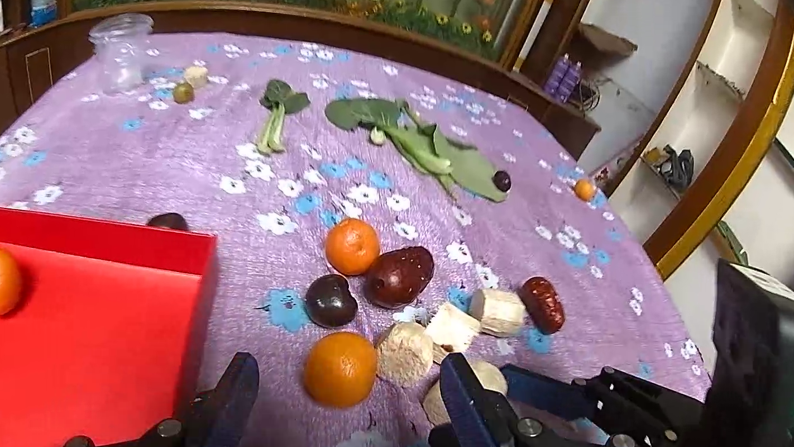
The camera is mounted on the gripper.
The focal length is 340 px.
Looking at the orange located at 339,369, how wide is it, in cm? 3.1 centimetres
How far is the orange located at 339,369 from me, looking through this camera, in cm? 13.9 centimetres
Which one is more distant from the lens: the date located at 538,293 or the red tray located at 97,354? the date
